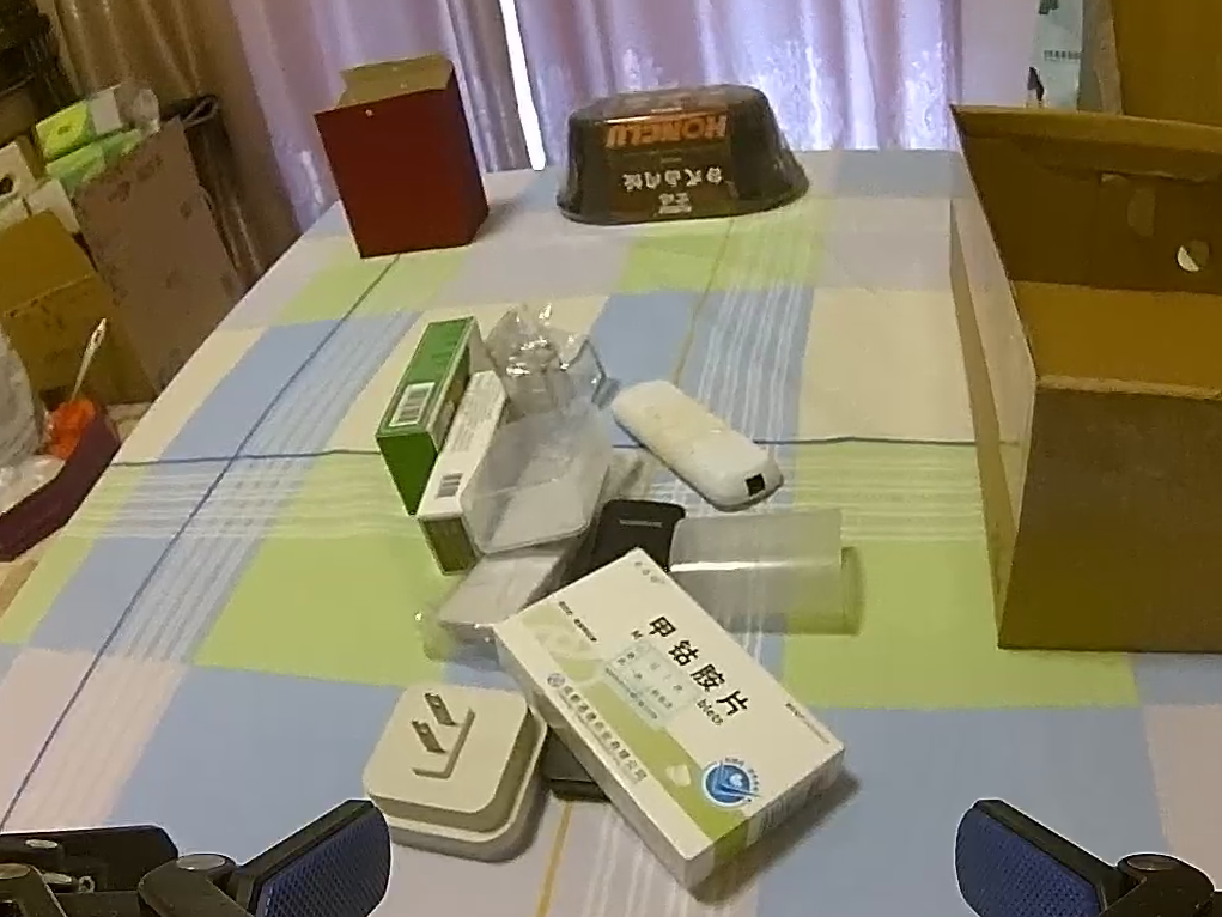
**If this photo were turned upside down, would the plug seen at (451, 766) show up to the left or right of the white oblong gadget?**
right

**From the camera's view, which of the two is not the leftmost: the plug or the white oblong gadget?**
the white oblong gadget

**A scan reads the image's pixels row by row starting from the bottom. Which does it reach first, the plug or the white oblong gadget?**
the plug

**Treating the picture as a map oriented with south at the top, which is further south: the white oblong gadget or the plug?**
the white oblong gadget

